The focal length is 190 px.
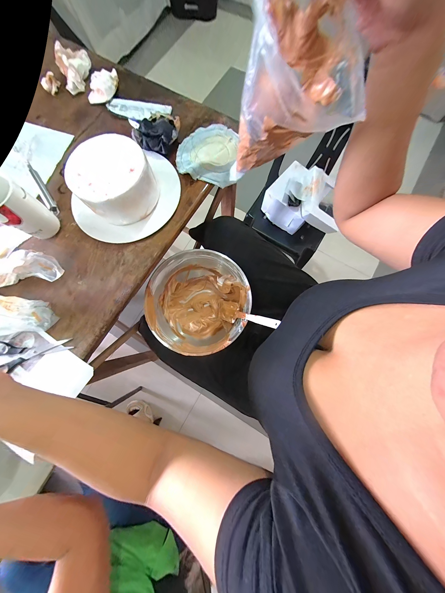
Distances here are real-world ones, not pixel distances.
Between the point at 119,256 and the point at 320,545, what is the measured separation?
18.32 inches

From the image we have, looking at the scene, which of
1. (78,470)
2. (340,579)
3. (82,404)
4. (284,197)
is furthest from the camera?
(284,197)

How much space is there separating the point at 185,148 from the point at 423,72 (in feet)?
1.318

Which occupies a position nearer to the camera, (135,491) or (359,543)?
(359,543)

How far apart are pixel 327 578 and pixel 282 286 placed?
402 millimetres

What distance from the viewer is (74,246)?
1.322ft

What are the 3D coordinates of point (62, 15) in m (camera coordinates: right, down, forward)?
(-1.087, -1.909, 1.268)

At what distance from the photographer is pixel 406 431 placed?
0.138 m

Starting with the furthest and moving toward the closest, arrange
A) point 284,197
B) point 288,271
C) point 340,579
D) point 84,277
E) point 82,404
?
point 284,197 → point 288,271 → point 84,277 → point 82,404 → point 340,579

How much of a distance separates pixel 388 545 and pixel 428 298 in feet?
0.646

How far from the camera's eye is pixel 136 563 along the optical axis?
492 millimetres

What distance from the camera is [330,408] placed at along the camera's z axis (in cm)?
18.5

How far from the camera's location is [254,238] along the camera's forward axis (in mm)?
464

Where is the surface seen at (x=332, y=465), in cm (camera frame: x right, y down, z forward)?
(8.9, 13.7, 15.1)

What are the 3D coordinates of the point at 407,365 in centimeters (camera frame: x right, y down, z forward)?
(16.3, 6.1, 16.5)

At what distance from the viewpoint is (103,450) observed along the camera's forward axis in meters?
0.235

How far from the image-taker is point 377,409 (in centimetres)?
16.0

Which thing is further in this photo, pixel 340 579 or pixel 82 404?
pixel 82 404

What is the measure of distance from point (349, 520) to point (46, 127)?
842 millimetres

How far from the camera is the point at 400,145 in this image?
22.8 centimetres

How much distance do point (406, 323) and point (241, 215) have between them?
4.261 feet

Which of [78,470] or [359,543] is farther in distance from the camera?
[78,470]

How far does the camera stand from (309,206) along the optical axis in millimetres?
736
